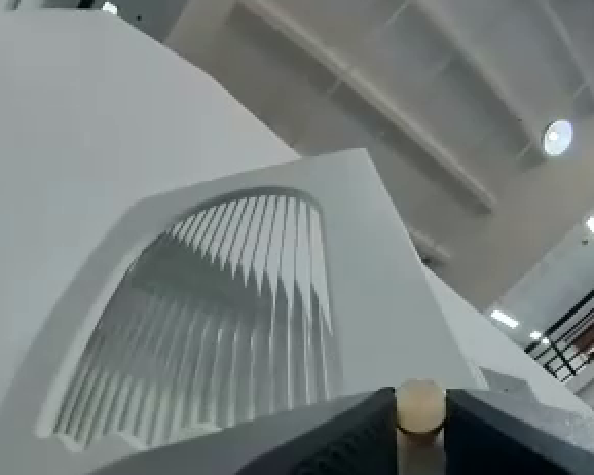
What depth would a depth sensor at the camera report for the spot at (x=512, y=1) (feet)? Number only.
9.8
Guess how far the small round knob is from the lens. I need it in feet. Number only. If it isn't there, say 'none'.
0.3
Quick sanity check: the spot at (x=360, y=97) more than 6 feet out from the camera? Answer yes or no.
yes
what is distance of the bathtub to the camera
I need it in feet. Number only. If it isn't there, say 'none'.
none
